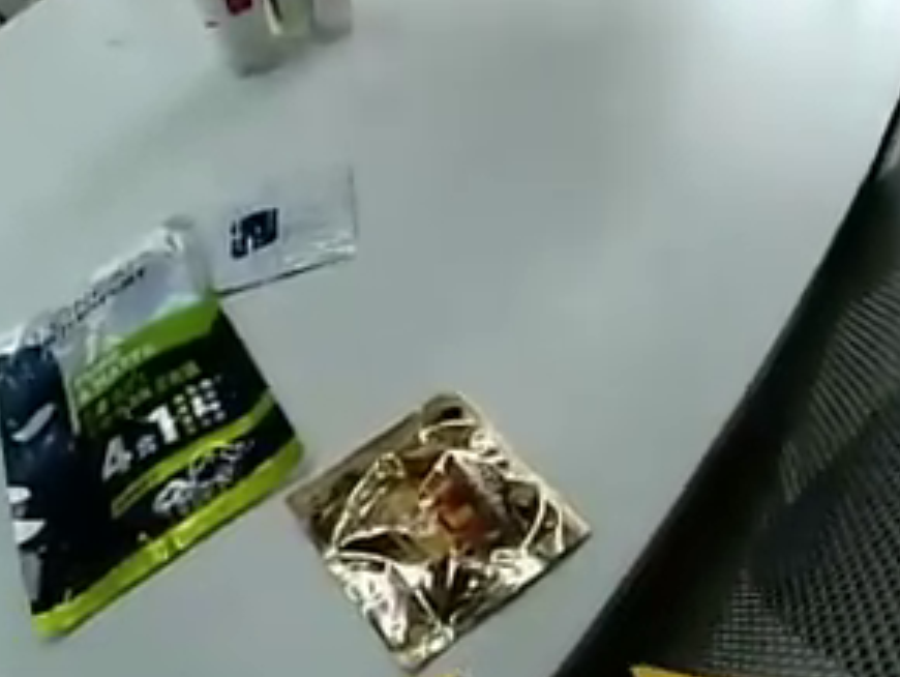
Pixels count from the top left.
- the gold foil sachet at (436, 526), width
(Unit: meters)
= 0.061
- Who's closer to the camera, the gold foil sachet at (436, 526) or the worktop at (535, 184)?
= gold foil sachet
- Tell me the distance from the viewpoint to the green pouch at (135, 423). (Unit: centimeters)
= 19.9
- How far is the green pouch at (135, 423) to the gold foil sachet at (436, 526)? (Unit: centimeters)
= 11.8
